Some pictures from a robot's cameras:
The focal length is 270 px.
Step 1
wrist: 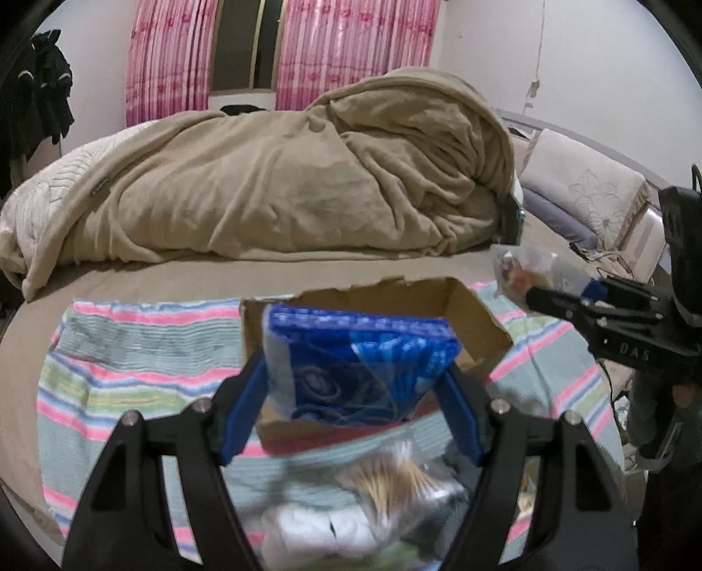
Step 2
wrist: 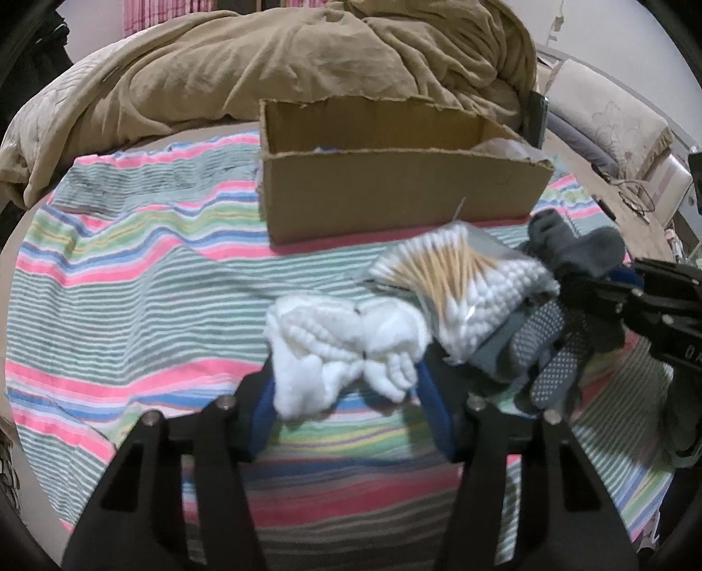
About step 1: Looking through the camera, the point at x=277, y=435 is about 180 millimetres away.
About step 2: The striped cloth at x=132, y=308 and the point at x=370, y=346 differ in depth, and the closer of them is the point at x=370, y=346.
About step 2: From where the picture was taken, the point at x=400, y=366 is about 107 millimetres away.
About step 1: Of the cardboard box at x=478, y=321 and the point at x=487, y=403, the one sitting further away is the cardboard box at x=478, y=321.
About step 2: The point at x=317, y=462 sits 84 millimetres from the camera.
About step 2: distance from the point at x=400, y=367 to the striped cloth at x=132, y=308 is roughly 175 millimetres
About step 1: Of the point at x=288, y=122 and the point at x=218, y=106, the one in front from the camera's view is the point at x=288, y=122.
